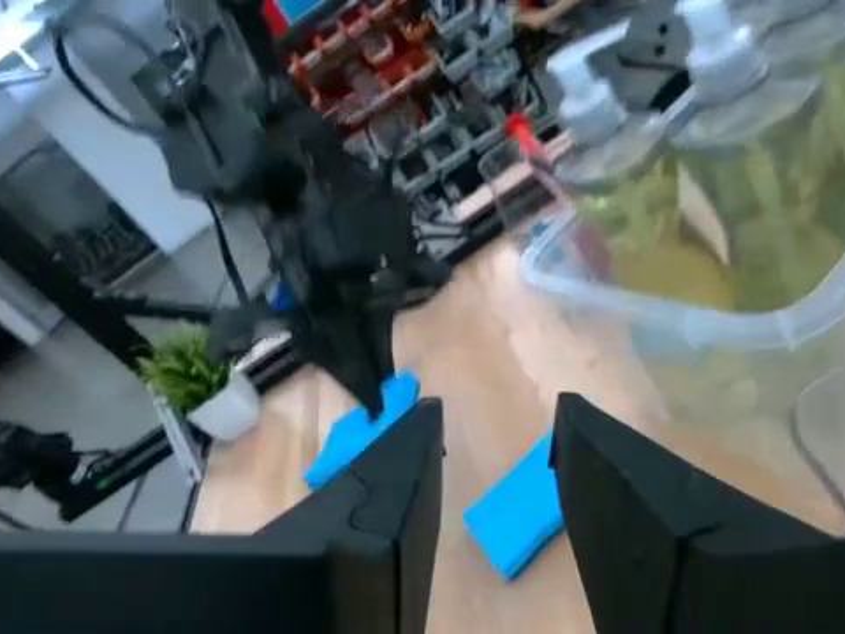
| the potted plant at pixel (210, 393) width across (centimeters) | 9 |
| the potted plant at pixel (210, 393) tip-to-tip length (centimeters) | 15 |
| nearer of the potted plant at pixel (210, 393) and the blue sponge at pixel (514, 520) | blue sponge |
